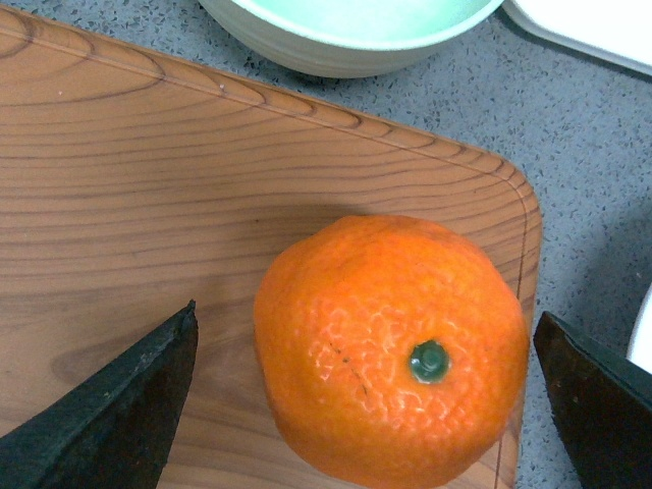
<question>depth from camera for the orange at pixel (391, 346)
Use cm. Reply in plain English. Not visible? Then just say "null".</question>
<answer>As far as I can tell, the orange at pixel (391, 346) is 8.3 centimetres from the camera.</answer>
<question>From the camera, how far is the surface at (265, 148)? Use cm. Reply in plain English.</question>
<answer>In this image, the depth of the surface at (265, 148) is roughly 15.6 centimetres.</answer>
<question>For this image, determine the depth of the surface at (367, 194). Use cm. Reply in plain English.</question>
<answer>The surface at (367, 194) appears at a camera distance of 16.3 centimetres.</answer>
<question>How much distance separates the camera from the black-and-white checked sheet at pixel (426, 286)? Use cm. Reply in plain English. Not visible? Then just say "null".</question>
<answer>null</answer>
